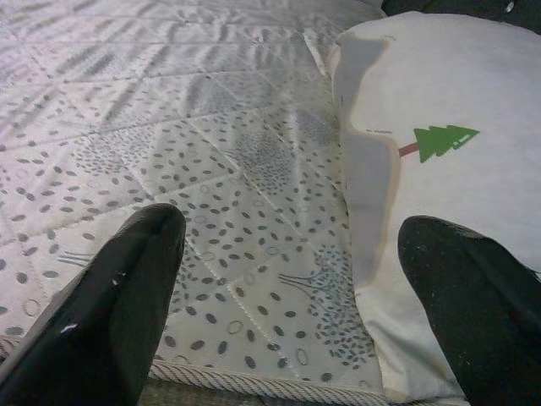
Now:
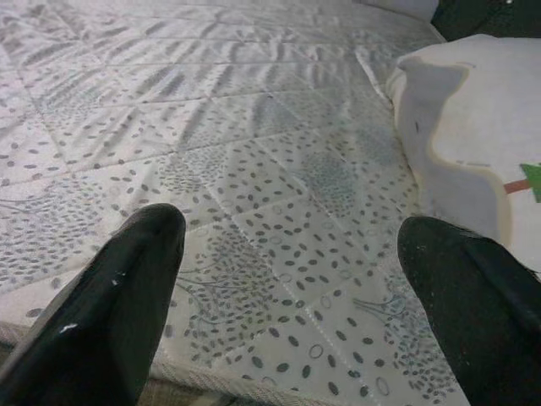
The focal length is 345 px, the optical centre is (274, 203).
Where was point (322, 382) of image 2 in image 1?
[239, 357]
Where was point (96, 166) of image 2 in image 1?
[2, 148]
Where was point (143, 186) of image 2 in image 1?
[56, 168]
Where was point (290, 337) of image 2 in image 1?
[207, 315]
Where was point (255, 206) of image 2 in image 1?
[181, 186]
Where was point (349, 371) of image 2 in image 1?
[268, 344]
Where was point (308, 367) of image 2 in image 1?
[224, 343]
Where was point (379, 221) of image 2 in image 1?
[312, 198]
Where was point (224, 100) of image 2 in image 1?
[156, 80]
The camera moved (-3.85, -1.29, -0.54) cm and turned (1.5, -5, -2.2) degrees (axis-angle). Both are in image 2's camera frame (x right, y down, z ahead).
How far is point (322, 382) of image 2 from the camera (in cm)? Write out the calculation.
In image 1: (239, 357)
Lens distortion: small
Corrected for the turn = (239, 357) rotated by (-1.5, 5, 2.2) degrees = (263, 366)
Shift in x = 263 - 322 = -59 px
Pixels from centre = 263 - 274 = -11 px
Depth = (focal length × move right - pixels from centre × move ahead) / shift = (345 × (-3.85) - (-11) × (-0.54)) / (-59) = (-1328.25 - 5.94) / (-59) = -1334.19 / (-59) = 22.6 cm
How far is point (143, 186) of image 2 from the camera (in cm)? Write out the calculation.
In image 1: (56, 168)
Lens distortion: small
Corrected for the turn = (56, 168) rotated by (-1.5, 5, 2.2) degrees = (98, 171)
Shift in x = 98 - 143 = -45 px
Pixels from centre = 98 - 274 = -176 px
Depth = (focal length × move right - pixels from centre × move ahead) / shift = (345 × (-3.85) - (-176) × (-0.54)) / (-45) = (-1328.25 - 95.04) / (-45) = -1423.29 / (-45) = 31.6 cm
